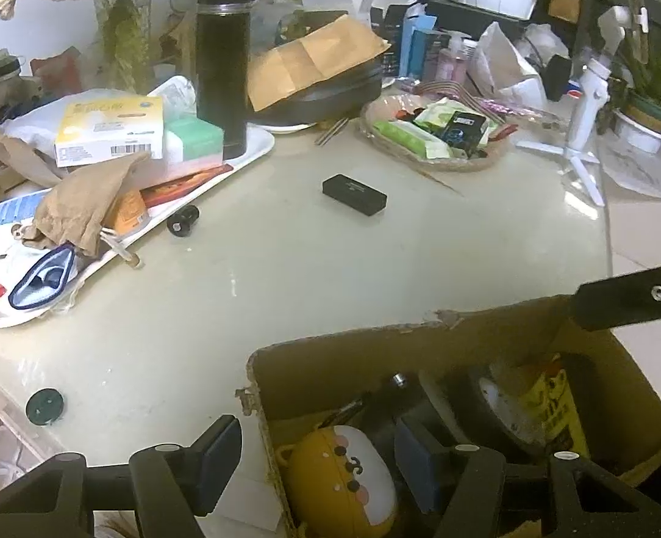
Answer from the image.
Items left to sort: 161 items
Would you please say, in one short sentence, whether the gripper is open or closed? The gripper is open.
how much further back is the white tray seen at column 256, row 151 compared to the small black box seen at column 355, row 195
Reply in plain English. Along the optical axis, the white tray seen at column 256, row 151 is offset behind the small black box seen at column 355, row 195 by 7.8 cm.
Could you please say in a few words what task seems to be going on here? Tidying tabletop items into a box
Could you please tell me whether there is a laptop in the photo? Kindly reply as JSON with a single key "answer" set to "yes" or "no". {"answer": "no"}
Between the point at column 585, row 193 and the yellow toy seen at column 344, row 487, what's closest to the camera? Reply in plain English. Of the point at column 585, row 193 and the yellow toy seen at column 344, row 487, the shallower in depth is the yellow toy seen at column 344, row 487.
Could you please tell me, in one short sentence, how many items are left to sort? There are 161 items left to sort.
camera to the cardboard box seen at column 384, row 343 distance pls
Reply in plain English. The camera sees the cardboard box seen at column 384, row 343 at a depth of 26.1 cm.
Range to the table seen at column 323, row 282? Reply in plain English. The distance from the camera to the table seen at column 323, row 282 is 40.0 cm.
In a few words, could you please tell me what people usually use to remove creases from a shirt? A clothes iron
